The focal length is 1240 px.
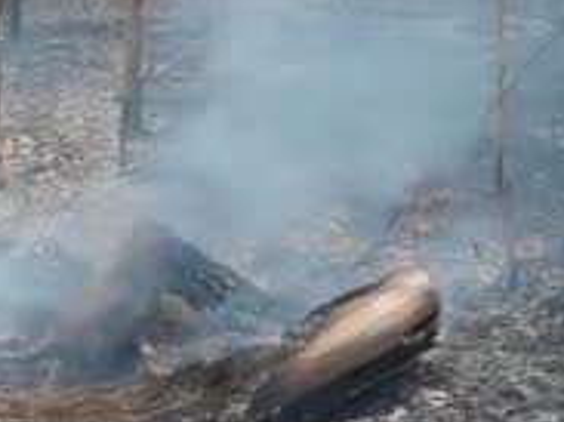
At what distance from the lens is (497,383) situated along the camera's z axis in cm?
593

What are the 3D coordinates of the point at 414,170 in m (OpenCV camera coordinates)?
(0.98, -0.31, 9.67)

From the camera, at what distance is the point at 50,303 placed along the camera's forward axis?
6.38 meters

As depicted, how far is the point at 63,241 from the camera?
7848 mm

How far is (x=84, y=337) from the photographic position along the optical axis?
5.94 metres

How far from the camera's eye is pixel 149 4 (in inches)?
654

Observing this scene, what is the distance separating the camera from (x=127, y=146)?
10.1 m

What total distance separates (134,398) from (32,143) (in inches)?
217

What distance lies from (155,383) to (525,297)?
2794 mm

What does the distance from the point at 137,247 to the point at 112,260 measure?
0.49ft

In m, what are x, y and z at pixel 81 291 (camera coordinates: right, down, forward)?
(-1.04, 0.42, 6.35)

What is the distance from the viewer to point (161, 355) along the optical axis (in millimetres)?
6188

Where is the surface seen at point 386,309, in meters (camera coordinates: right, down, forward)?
(0.44, 0.42, 5.51)

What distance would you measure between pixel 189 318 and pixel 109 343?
63 cm

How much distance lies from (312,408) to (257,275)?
237 centimetres

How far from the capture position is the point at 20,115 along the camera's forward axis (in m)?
11.0

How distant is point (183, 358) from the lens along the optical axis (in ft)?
20.4
